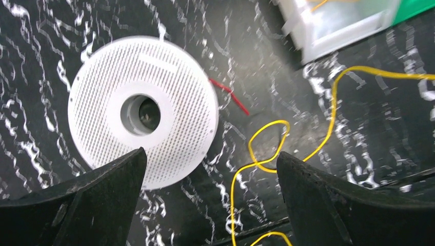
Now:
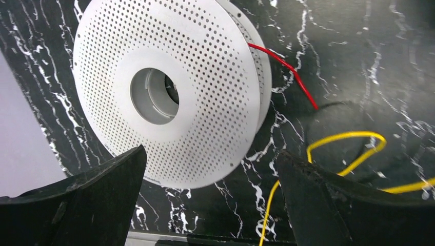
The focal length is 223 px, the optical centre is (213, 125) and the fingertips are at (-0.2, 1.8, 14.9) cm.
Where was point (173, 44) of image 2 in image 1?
[155, 77]
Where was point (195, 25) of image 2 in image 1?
[170, 64]
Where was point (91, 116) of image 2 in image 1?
[81, 141]
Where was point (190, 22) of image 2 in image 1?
[166, 62]
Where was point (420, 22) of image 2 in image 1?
[287, 60]
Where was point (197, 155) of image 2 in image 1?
[176, 155]
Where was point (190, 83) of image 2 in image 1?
[168, 100]
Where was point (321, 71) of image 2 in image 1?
[246, 91]
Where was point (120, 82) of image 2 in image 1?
[113, 107]
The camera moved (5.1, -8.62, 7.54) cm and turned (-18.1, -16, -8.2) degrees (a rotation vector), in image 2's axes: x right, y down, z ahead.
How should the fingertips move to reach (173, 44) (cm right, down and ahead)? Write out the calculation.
In image 1: (155, 77)
Lens distortion: small
Without the rotation = (155, 77) rotated by (18.1, 16, 8.2) degrees = (229, -7)
Shift in x = 229 − 173 = 56 px
Pixels from centre = 229 − 213 = 16 px
Depth = (focal length × move right − pixels from centre × move ahead) ÷ shift = (223 × 5.1 − 16 × 7.54) ÷ 56 = (1137.3 − 120.64) ÷ 56 = 1016.66 ÷ 56 = 18.2 cm
Right of the camera = (x − centre x) × depth ÷ focal length = (173 − 213) × 18.2 ÷ 223 = -3.3 cm
Down from the camera = (y − centre y) × depth ÷ focal length = (44 − 125) × 18.2 ÷ 223 = -6.6 cm
From the fingertips = (right, down, depth) − fingertips = (-3.3, -6.6, 18.2) − (-0.2, 1.8, 14.9) = (-3.1, -8.4, 3.3) cm
Is that point where the fingertips would close? no
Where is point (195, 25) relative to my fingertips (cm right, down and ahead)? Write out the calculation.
In image 1: (170, 64)
Lens distortion: small
Without the rotation = (170, 64) rotated by (18.1, 16, 8.2) degrees = (248, -23)
Shift in x = 248 − 195 = 53 px
Pixels from centre = 248 − 213 = 35 px
Depth = (focal length × move right − pixels from centre × move ahead) ÷ shift = (223 × 5.1 − 35 × 7.54) ÷ 53 = (1137.3 − 263.9) ÷ 53 = 873.4 ÷ 53 = 16.5 cm
Right of the camera = (x − centre x) × depth ÷ focal length = (195 − 213) × 16.5 ÷ 223 = -1.3 cm
Down from the camera = (y − centre y) × depth ÷ focal length = (25 − 125) × 16.5 ÷ 223 = -7.4 cm
From the fingertips = (right, down, depth) − fingertips = (-1.3, -7.4, 16.5) − (-0.2, 1.8, 14.9) = (-1.1, -9.2, 1.6) cm
Is that point where the fingertips would close? no
